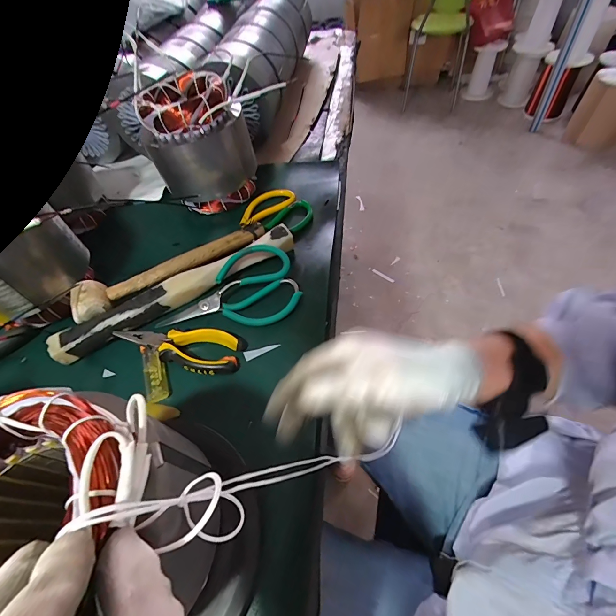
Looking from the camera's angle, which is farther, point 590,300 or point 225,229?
point 225,229

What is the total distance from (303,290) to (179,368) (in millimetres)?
175

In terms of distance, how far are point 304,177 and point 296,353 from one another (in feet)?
1.201

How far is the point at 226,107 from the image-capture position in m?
0.453

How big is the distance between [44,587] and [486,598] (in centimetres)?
29.1

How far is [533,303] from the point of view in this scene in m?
1.388

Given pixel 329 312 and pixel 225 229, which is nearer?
pixel 329 312

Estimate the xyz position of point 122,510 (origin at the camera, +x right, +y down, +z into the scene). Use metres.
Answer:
(-0.084, 0.092, 0.146)

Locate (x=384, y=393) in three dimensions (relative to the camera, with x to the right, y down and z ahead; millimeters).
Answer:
(60, 67, 254)

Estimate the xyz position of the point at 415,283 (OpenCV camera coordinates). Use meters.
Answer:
(0.489, -0.112, 1.472)

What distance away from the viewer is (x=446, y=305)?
4.424 ft

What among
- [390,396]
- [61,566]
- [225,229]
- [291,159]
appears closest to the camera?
[61,566]

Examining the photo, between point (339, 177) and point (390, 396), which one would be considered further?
point (339, 177)

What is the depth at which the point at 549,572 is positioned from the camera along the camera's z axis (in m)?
0.237

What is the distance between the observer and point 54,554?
0.392 feet

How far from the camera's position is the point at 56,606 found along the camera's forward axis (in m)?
0.103

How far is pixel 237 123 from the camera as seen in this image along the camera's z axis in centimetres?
47.2

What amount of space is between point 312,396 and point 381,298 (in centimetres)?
119.9

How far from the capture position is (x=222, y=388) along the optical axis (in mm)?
355

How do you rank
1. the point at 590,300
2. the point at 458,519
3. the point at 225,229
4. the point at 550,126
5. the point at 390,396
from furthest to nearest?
the point at 550,126 → the point at 225,229 → the point at 458,519 → the point at 590,300 → the point at 390,396

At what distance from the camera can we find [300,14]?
2.743ft

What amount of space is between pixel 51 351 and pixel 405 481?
1.610 ft

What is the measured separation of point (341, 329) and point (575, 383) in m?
1.042
